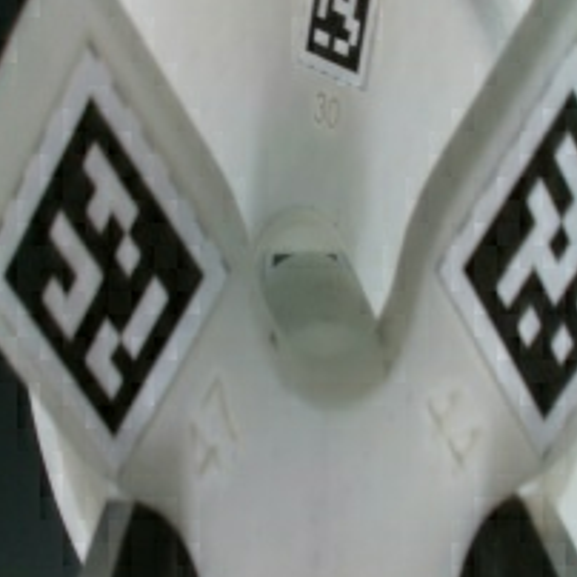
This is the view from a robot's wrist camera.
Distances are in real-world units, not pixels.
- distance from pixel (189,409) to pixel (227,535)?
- Approx. 1.4 centimeters
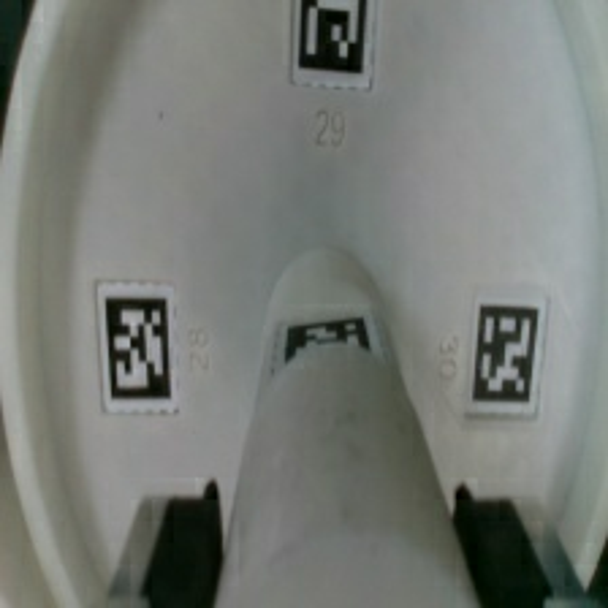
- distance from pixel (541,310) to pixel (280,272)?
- Approx. 8.9 centimeters
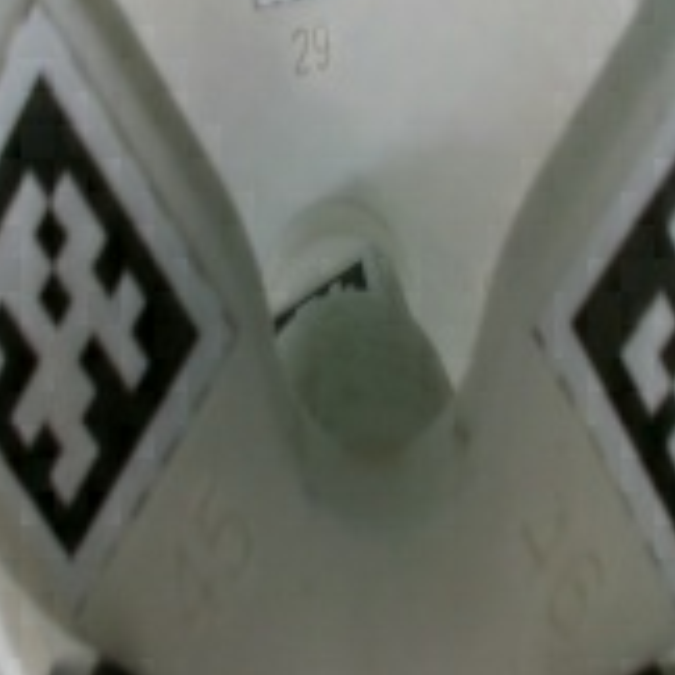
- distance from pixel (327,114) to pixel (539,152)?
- Approx. 5.5 centimeters
